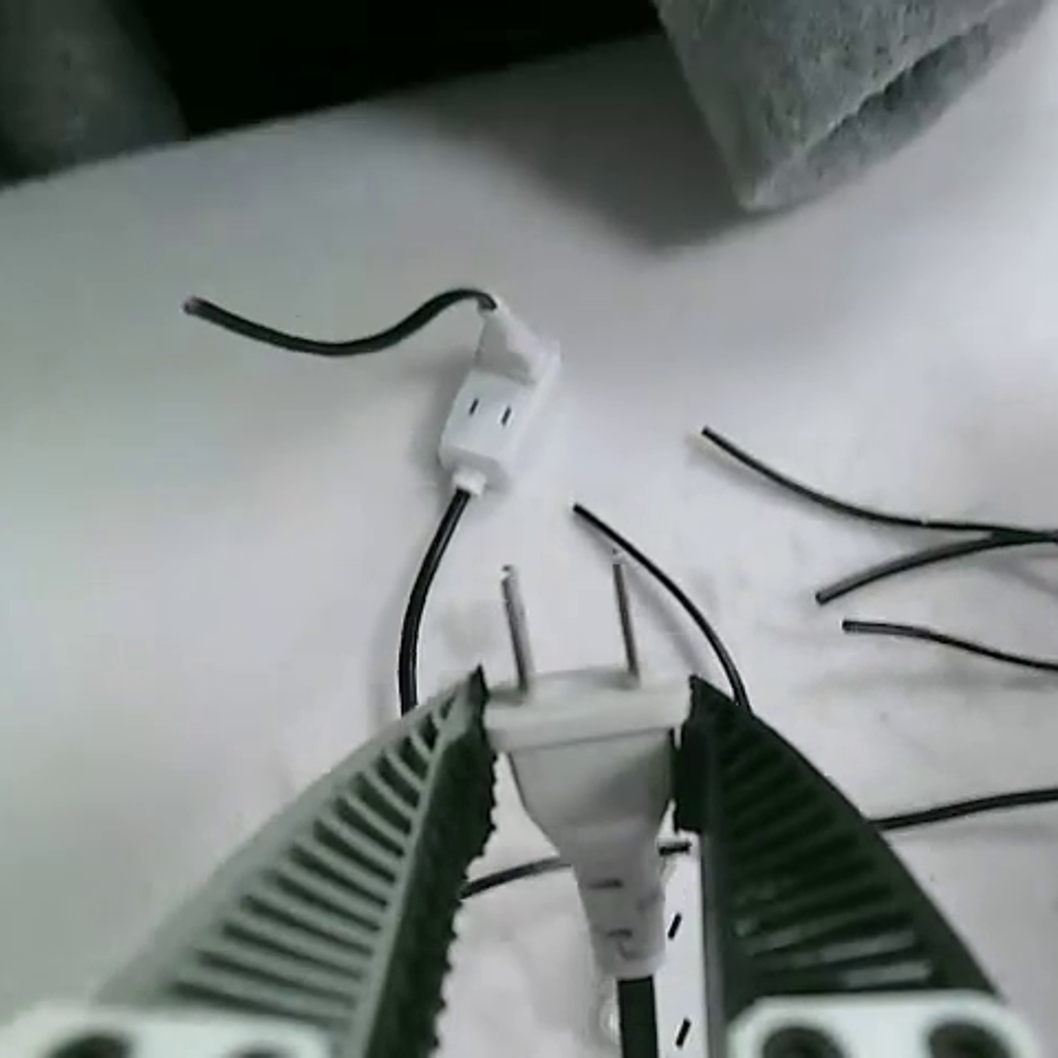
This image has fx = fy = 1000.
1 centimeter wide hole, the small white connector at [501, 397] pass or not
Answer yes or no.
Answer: no
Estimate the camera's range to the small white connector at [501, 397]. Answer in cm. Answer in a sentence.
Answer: The distance from the camera to the small white connector at [501, 397] is 32.3 centimeters.
